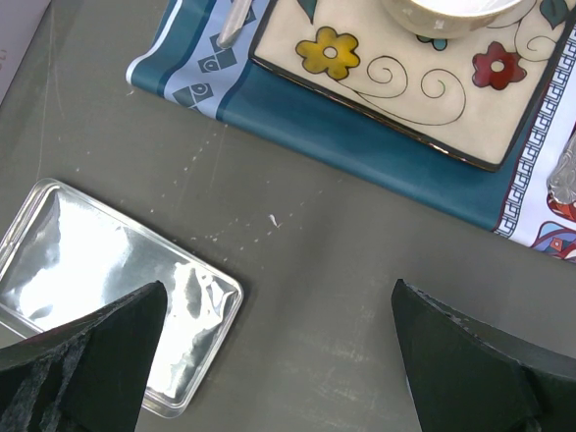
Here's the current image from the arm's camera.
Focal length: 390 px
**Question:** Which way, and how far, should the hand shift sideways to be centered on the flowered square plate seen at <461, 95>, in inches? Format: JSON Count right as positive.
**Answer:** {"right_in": 5.4}

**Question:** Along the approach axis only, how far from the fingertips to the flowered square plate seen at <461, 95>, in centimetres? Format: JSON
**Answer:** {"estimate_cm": 19.2}

